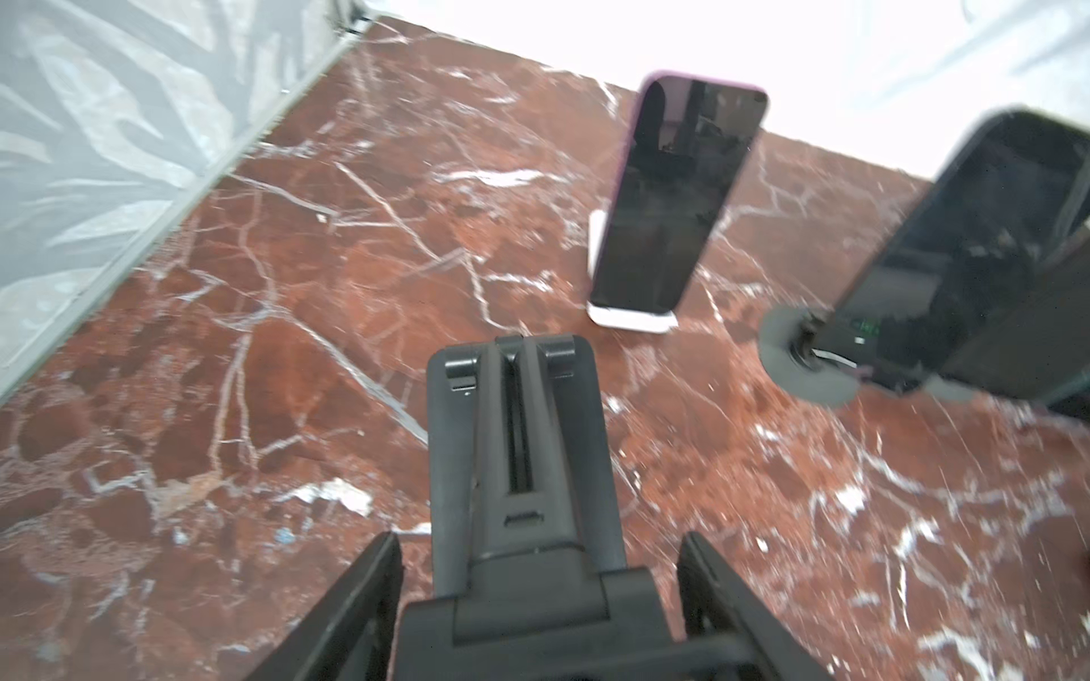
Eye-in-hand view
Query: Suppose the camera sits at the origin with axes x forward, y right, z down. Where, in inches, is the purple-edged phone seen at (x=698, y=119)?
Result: (8.0, 3.3, -4.3)
